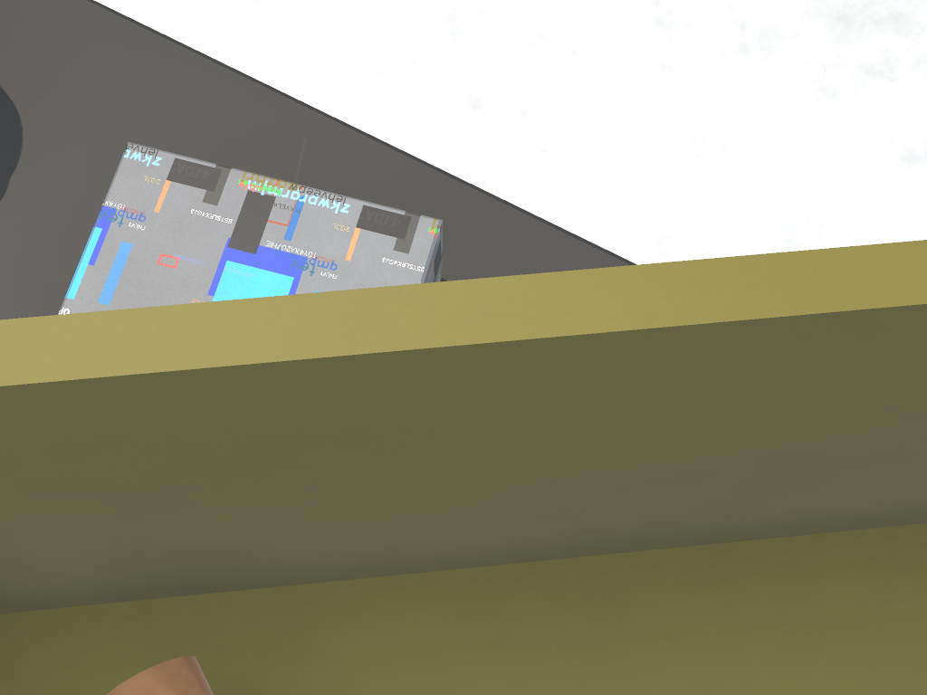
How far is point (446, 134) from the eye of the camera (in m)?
1.323

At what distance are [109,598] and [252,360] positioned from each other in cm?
17.1

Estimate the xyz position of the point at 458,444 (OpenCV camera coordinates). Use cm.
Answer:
(-0.1, 1.7, 22.6)

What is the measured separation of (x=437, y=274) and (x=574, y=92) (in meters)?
1.025

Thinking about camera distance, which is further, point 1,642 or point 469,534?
point 1,642

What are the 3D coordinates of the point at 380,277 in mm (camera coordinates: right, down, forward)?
(-21, -18, 326)

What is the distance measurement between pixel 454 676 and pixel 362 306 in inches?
6.73

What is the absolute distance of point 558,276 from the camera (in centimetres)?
18.3

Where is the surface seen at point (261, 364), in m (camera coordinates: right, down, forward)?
(-0.028, 0.002, 0.178)

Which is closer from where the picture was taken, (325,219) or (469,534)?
(469,534)

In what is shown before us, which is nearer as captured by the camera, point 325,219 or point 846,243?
point 325,219

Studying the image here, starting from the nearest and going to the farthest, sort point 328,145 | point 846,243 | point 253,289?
1. point 253,289
2. point 328,145
3. point 846,243

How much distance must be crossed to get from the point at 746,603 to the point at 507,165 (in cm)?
101.0

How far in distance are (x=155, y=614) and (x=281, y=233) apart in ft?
0.335

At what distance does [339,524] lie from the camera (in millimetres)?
274

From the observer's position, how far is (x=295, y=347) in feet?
0.586

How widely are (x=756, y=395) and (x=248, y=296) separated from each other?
0.150m

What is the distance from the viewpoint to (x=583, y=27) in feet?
4.495

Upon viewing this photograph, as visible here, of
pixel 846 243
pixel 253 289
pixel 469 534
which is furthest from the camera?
pixel 846 243

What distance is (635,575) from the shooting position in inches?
13.23

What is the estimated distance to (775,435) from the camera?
0.794 ft

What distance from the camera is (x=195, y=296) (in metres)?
0.324

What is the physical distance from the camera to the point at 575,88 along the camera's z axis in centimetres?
134.4
